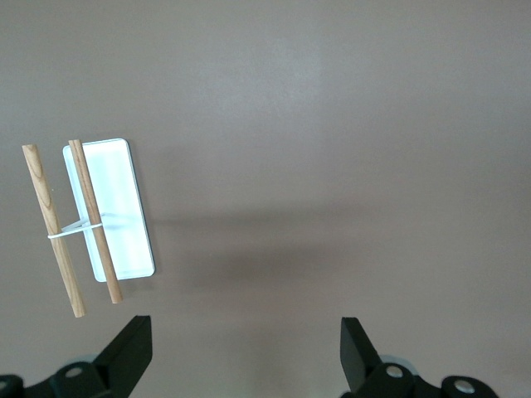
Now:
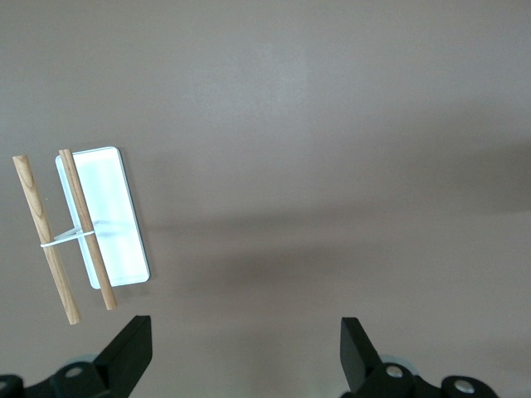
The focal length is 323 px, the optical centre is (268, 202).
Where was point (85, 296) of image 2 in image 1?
[91, 289]
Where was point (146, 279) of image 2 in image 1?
[151, 273]
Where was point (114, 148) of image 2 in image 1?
[123, 140]
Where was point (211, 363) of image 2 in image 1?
[213, 359]
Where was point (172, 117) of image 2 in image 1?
[183, 110]
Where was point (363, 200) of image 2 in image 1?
[373, 200]
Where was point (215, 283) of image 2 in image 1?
[220, 279]
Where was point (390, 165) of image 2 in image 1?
[401, 165]
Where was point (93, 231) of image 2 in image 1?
[100, 224]
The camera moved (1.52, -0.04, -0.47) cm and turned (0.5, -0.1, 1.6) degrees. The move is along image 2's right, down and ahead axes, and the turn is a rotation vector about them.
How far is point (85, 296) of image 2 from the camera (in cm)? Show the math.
Match in image 1: (91, 289)
Lens distortion: small
With the camera's turn undone = (91, 289) rotated by (-0.5, 0.1, -1.6) degrees = (94, 297)
Parallax in x = 94 - 85 = 9 px, too small to triangulate
Depth by eye ≈ 58.1 cm
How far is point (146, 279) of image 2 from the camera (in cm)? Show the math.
Match in image 1: (151, 273)
Lens distortion: small
With the camera's turn undone = (151, 273) rotated by (-0.5, 0.1, -1.6) degrees = (153, 279)
Parallax in x = 153 - 146 = 7 px, too small to triangulate
Depth by eye ≈ 56.7 cm
